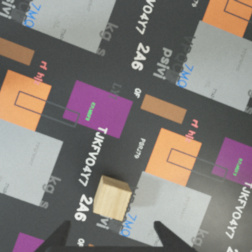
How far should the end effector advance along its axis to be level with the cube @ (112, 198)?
Around 0.056 m
